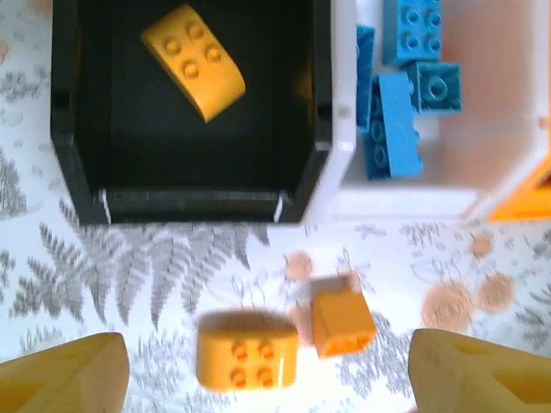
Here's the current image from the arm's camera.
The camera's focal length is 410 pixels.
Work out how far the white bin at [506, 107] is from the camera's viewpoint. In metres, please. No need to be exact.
0.23 m.
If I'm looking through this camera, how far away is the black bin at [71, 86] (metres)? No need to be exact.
0.16 m.
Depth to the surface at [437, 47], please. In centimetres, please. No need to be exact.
26 cm.
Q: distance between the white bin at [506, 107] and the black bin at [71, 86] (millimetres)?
228 mm.
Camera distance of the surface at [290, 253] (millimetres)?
265 mm.
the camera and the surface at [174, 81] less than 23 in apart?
Yes.
